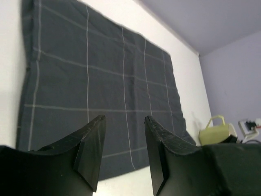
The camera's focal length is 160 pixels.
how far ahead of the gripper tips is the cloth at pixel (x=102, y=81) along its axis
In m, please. 0.163
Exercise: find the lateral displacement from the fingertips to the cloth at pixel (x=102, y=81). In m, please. 0.056 left
